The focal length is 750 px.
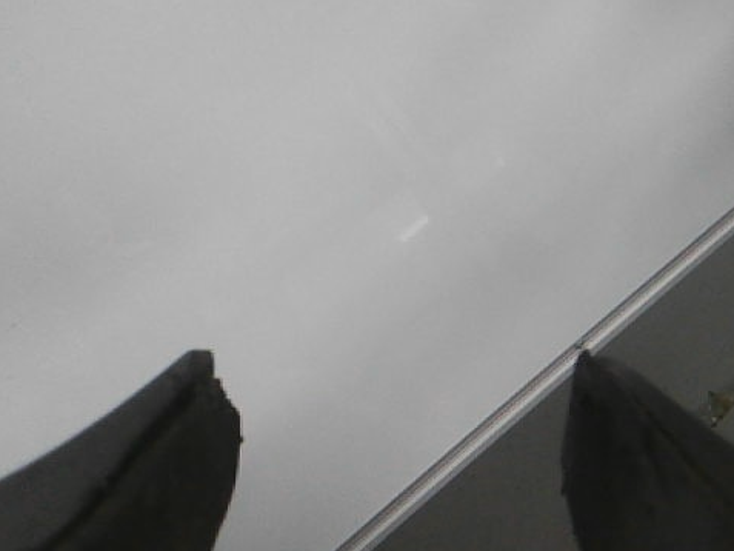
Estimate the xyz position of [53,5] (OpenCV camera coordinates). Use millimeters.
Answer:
(-108, -93, 263)

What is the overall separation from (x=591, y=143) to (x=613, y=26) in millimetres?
59

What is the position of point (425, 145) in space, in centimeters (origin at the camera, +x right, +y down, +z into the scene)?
(2.7, -6.1, 34.7)

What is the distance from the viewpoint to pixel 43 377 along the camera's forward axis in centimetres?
31.6

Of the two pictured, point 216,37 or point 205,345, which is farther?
point 205,345

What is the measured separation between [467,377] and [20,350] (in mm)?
222

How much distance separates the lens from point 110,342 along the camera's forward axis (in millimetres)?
322

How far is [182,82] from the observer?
29.2cm

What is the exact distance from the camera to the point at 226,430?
0.113 m

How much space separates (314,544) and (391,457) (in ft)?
0.199

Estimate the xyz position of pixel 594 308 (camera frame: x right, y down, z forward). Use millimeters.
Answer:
(133, 19, 437)

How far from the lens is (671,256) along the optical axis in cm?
44.7

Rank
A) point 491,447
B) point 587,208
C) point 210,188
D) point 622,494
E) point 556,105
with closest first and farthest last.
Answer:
point 622,494
point 210,188
point 556,105
point 587,208
point 491,447

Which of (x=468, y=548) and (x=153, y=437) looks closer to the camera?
(x=153, y=437)

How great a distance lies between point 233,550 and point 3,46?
25.9 centimetres

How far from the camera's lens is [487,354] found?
417mm

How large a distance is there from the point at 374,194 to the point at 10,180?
0.148m

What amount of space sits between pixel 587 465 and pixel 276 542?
0.326 metres

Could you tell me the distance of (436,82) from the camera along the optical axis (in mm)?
336

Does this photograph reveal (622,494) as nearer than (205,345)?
Yes

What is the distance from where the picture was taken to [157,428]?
0.092 meters

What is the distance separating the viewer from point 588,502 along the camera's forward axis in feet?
0.355

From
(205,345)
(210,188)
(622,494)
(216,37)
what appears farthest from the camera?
(205,345)
